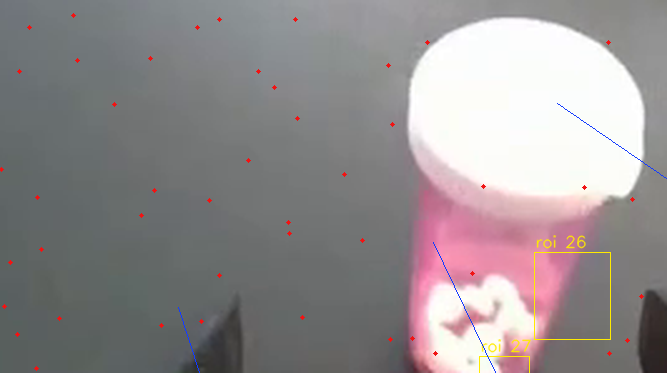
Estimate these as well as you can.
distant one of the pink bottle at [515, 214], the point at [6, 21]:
point at [6, 21]
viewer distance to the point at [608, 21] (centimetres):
20.0
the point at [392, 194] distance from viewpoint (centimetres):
16.9
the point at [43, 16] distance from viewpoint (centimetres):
20.4
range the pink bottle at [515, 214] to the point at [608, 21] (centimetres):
13.0
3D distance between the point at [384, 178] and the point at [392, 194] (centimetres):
0.4
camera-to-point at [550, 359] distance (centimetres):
14.5
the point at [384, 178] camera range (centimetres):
17.1
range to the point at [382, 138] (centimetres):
17.8
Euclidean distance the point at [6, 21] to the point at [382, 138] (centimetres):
9.9
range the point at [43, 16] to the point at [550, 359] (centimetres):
14.5
